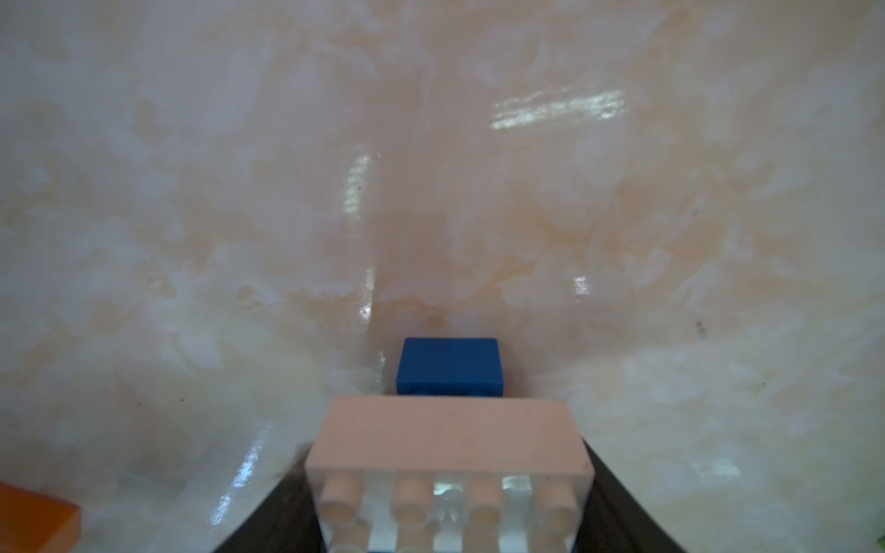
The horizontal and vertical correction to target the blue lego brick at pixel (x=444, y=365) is 0 cm to the right and 2 cm up.
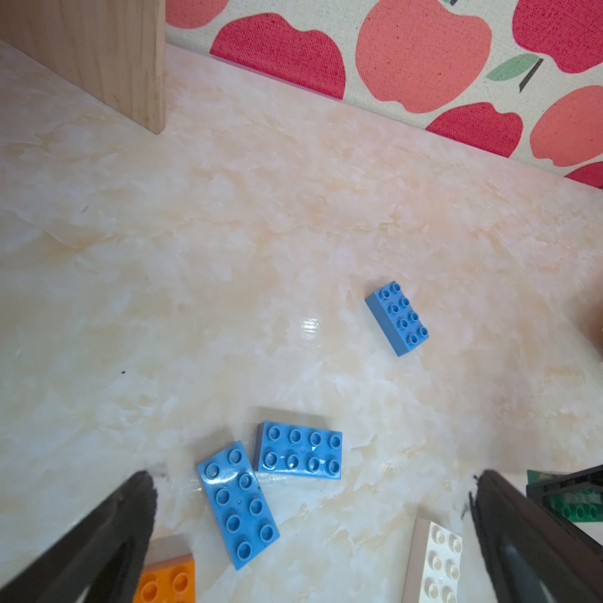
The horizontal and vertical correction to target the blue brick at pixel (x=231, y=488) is 6 cm to the left and 12 cm down.
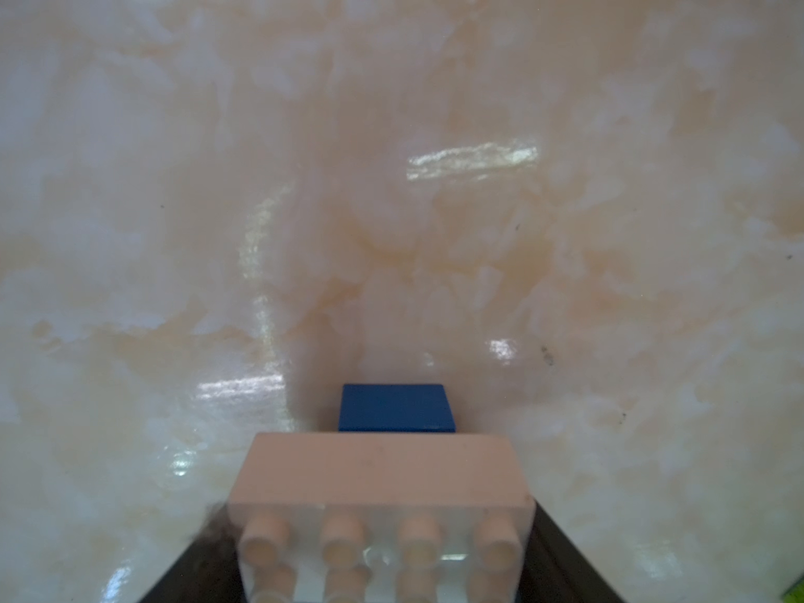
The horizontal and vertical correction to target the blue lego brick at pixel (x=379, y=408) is 0 cm to the right and 2 cm up.
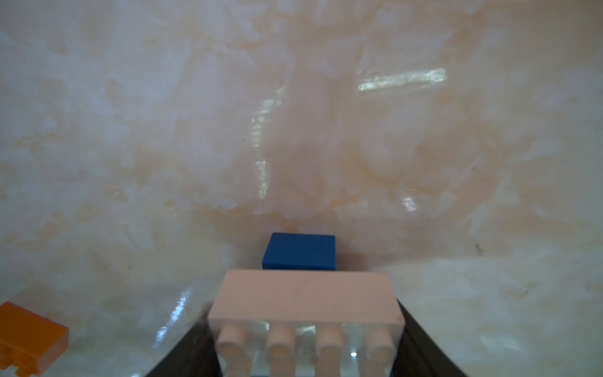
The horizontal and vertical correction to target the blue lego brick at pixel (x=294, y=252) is 0 cm to the left and 2 cm up.
